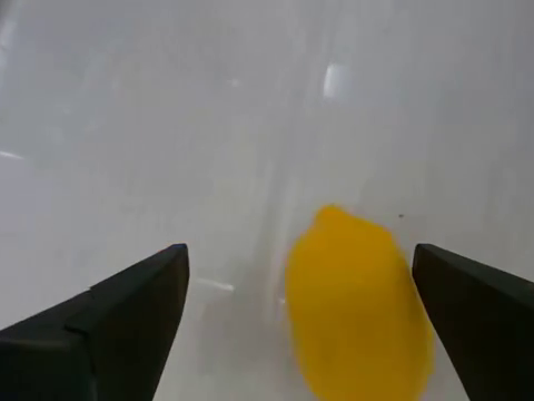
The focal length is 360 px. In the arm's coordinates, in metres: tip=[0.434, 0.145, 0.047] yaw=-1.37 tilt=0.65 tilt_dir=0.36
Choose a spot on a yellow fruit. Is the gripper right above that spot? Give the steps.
Yellow fruit: pixel (356, 306)
Going straight down, the gripper lands at: (306, 276)
Error right in the picture ≈ 0.017 m
Error up in the picture ≈ -0.012 m
Picture right, in the arm's axes = (cos(yaw), sin(yaw)) = (cos(-1.37), sin(-1.37)) = (0.199, -0.980)
Picture up, in the arm's axes = (-sin(yaw), cos(yaw)) = (0.980, 0.199)
Move = error right × picture right + error up × picture up = 0.017 × (0.199, -0.980) + (-0.012) × (0.980, 0.199) = (-0.008, -0.019) m
Target = tip + move = (0.434, 0.145) + (-0.008, -0.019) = (0.426, 0.126) m
Length of the move = √((-0.008)² + (-0.019)²) = 0.021 m
Lined up (within 0.02 m)? 0.021 ≥ 0.02, so no
